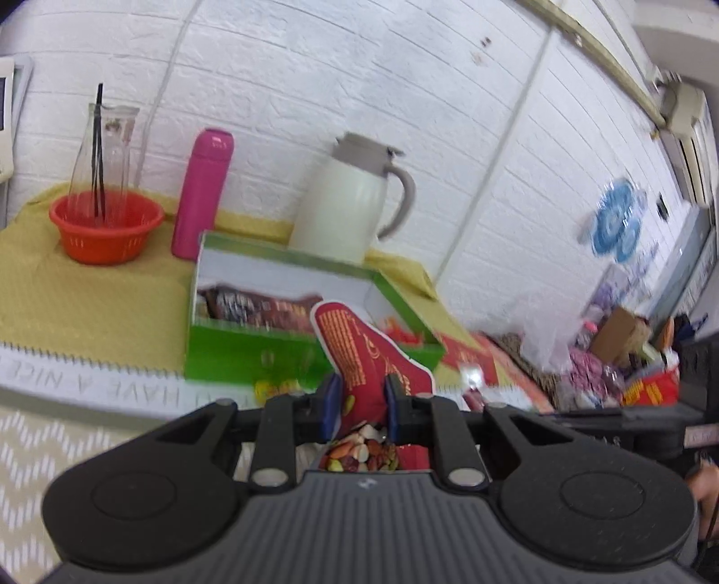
By how much does the camera's distance to pixel (618, 268) exceed its distance to pixel (279, 464), in centimeters? Answer: Around 107.7 cm.
With pixel (344, 395) as zero, what's the depth of pixel (130, 317), in centimeters? Answer: Around 15.6 cm.
What's the depth of pixel (180, 74) in this frame, in centimeters? Answer: Around 36.7 cm.
